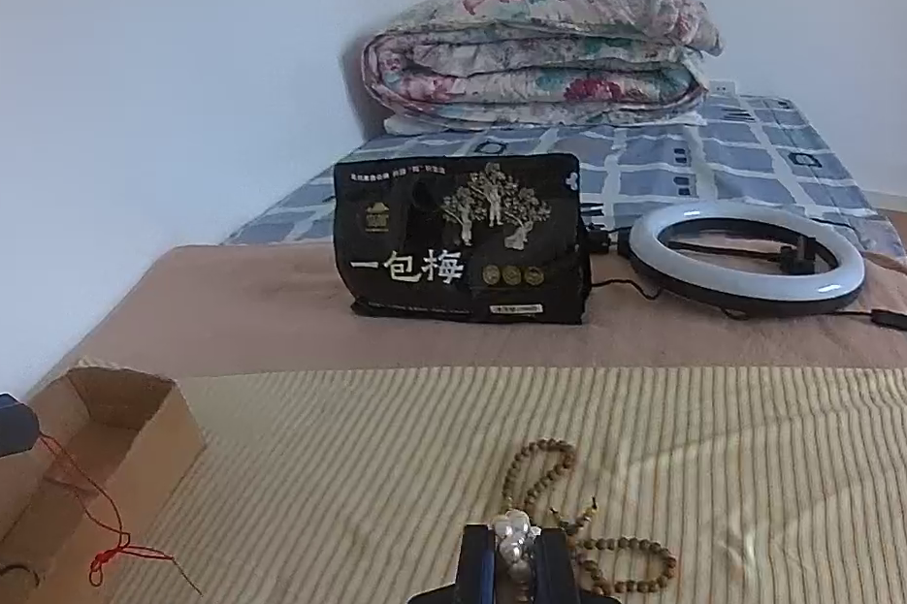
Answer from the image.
* **width of the black snack bag @ (451, 238) (cm):** 15
* **the black snack bag @ (451, 238) range from camera (cm):** 52
